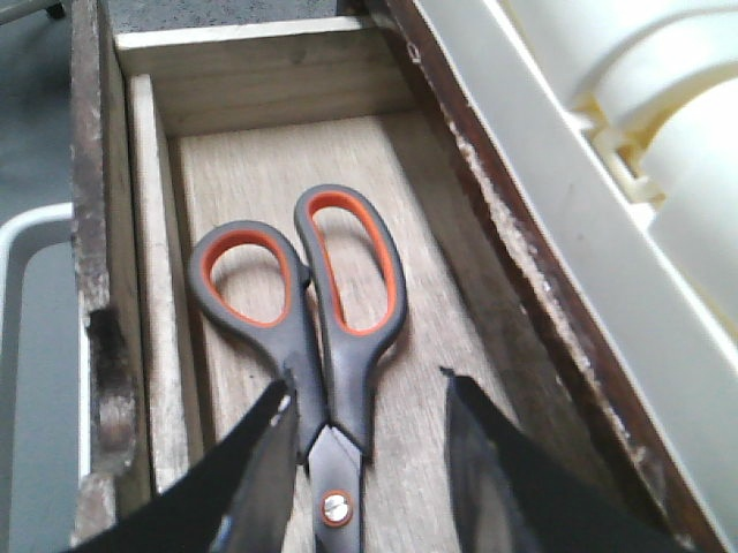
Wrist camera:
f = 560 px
1. Distance of point (664, 176) from the lens?
102 millimetres
2. What depth would a depth sensor at the camera report for point (482, 168)?
152 millimetres
3. How distant is point (582, 164) from point (177, 60)?
175 millimetres
4. Range to point (582, 164)?
119 millimetres
5. Say the depth of point (273, 250).
220 millimetres
6. If I'm looking through this camera, how far away is point (280, 28)?
237 millimetres
7. which one closer to camera, point (495, 432) or point (177, 60)?
point (495, 432)
